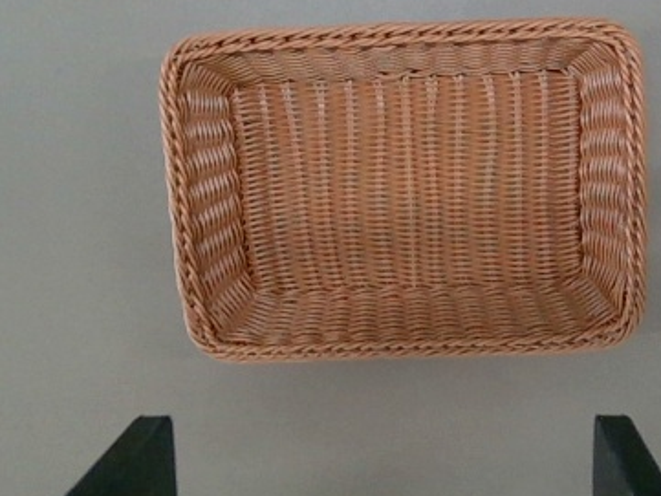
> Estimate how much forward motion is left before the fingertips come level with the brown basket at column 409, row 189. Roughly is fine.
41 centimetres
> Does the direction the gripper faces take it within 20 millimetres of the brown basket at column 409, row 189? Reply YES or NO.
YES
